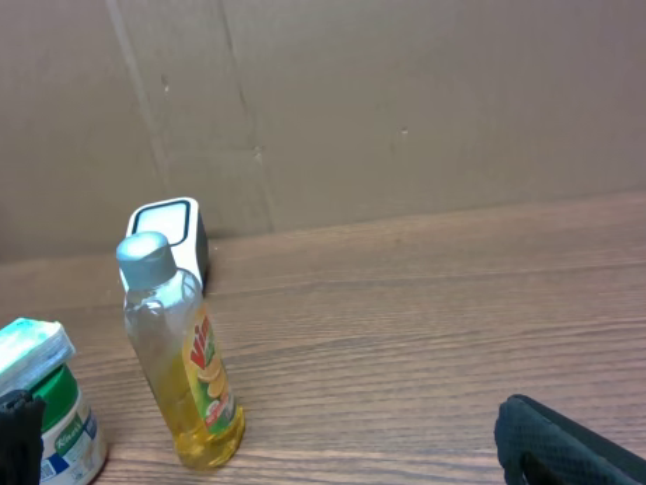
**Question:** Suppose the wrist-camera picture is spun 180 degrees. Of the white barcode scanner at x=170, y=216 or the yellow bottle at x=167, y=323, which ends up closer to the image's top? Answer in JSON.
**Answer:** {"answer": "the yellow bottle"}

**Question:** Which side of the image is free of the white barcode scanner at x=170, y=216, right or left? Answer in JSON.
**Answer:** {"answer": "right"}

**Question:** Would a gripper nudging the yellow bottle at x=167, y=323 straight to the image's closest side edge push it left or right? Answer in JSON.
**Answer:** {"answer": "left"}

